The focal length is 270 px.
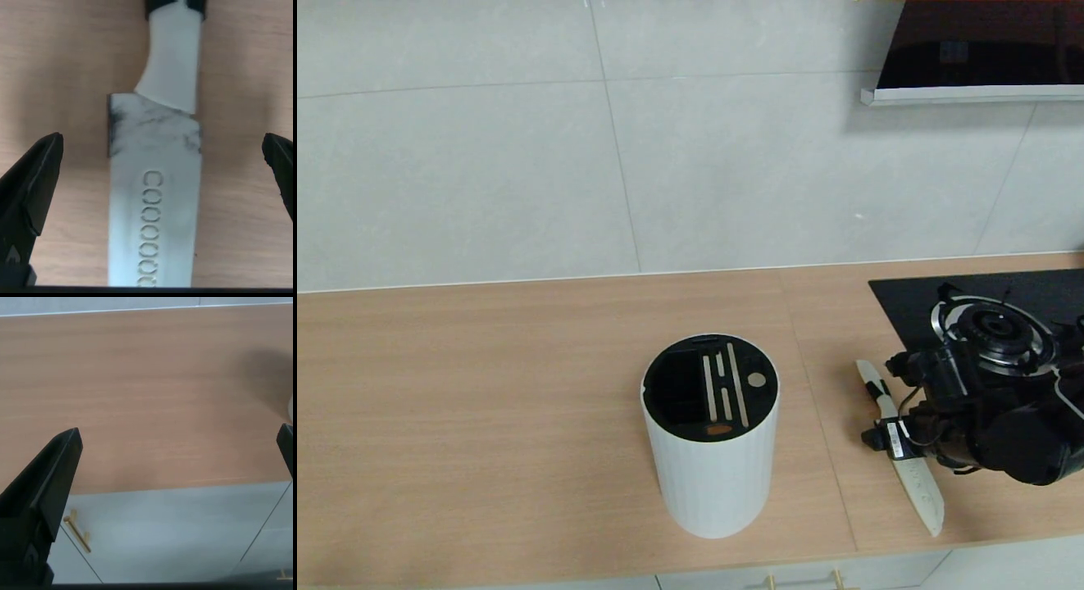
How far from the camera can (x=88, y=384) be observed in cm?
52.4

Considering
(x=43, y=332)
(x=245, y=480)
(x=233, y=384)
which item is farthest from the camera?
(x=43, y=332)

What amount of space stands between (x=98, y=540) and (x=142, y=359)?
395 millimetres

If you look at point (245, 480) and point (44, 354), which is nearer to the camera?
point (245, 480)

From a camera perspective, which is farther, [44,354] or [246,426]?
[44,354]

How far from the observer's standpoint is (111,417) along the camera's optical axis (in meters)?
0.455

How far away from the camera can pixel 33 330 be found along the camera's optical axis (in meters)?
0.699

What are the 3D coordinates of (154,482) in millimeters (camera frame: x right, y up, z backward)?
(12, -54, -365)

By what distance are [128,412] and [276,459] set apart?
252mm

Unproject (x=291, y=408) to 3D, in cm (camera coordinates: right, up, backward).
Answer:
(25.0, 6.1, -43.6)

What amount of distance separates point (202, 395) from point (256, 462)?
0.561ft

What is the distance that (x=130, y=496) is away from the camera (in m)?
0.391

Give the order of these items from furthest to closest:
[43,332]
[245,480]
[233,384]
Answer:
[43,332] → [233,384] → [245,480]

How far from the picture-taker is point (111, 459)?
15.53 inches

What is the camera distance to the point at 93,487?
1.187 ft

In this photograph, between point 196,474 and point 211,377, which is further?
point 211,377

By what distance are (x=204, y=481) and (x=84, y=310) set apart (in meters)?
0.645

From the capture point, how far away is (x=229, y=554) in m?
0.698

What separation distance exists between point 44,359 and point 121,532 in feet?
1.331

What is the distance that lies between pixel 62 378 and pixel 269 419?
1.320 feet

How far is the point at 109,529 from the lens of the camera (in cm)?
49.6

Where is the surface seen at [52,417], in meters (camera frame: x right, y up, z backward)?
(-0.160, 0.044, -0.463)

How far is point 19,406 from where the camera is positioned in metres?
0.487
